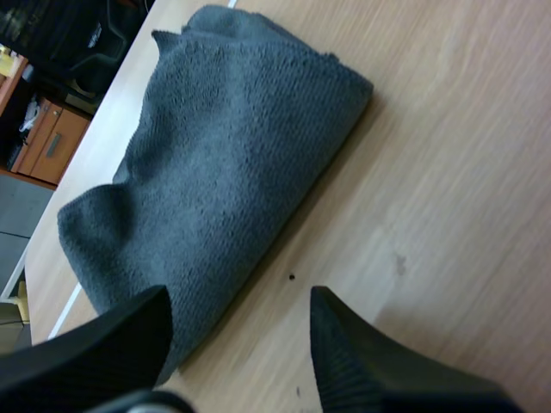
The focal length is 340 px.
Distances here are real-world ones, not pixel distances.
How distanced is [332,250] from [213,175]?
0.072m

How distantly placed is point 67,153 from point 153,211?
1980 mm

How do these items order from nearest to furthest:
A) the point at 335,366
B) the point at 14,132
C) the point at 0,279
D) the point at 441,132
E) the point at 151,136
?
the point at 335,366 < the point at 441,132 < the point at 151,136 < the point at 14,132 < the point at 0,279

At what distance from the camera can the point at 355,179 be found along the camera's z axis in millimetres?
150

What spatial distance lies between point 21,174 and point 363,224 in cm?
210.4

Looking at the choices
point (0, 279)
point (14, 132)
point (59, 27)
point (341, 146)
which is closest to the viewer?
point (341, 146)

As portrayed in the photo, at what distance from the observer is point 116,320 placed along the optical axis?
0.089m

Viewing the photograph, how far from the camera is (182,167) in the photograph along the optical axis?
0.198 meters

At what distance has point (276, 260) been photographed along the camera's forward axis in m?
0.166

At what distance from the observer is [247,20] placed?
0.202m

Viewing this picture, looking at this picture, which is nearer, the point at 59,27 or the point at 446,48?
the point at 446,48

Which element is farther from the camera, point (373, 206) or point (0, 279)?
point (0, 279)

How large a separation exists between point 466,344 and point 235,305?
10.9cm

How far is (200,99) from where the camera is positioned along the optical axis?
7.66 inches

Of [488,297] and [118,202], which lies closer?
[488,297]

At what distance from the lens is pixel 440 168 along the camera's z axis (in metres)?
0.127

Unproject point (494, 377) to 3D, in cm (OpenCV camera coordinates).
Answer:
(6.4, 5.0, 9.8)

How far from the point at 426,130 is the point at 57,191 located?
0.495 m

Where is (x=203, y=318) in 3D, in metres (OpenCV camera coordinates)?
(-0.038, 0.055, 0.168)

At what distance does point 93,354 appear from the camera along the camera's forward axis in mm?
75

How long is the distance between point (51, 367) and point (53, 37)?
1.906 m

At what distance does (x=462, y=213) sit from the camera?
0.383 feet

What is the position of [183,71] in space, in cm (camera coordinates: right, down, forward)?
(-5.7, -8.2, 19.8)
